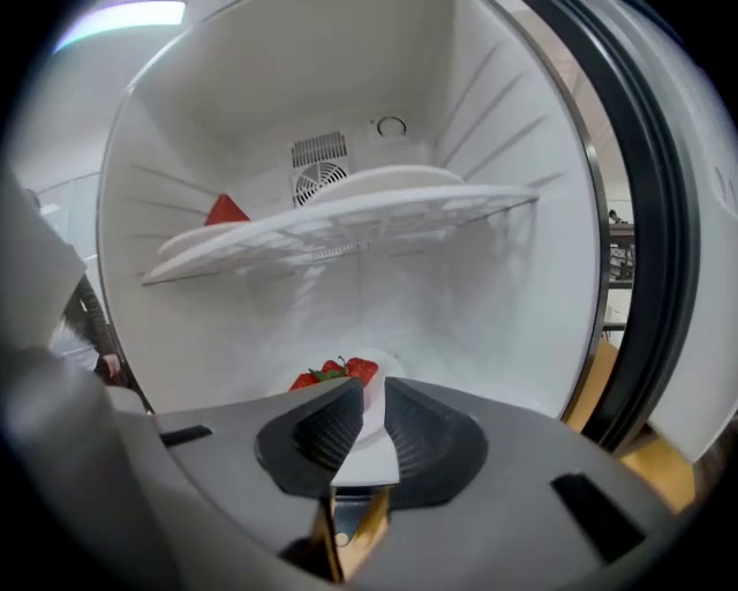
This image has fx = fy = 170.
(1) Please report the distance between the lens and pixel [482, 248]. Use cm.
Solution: 16.2 centimetres
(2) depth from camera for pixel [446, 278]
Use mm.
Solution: 252 millimetres
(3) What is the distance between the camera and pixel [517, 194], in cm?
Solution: 8.6 centimetres
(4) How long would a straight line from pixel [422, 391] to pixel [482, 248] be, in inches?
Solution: 6.1 inches
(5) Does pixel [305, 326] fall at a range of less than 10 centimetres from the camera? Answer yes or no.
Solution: No
